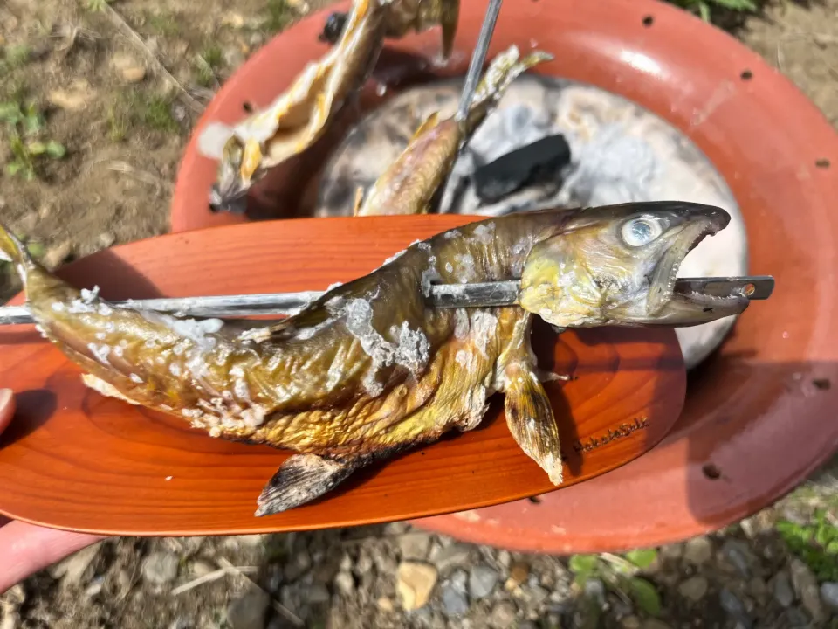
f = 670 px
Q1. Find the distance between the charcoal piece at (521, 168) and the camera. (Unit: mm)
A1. approximately 384 mm

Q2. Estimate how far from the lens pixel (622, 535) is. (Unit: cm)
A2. approximately 30.0 cm

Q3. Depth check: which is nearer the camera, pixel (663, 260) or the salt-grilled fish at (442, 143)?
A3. pixel (663, 260)

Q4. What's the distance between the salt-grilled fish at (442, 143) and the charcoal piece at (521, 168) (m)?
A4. approximately 0.063 m

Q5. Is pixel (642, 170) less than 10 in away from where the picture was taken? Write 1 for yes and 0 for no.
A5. 0

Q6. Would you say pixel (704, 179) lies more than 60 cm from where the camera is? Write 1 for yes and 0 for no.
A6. 0

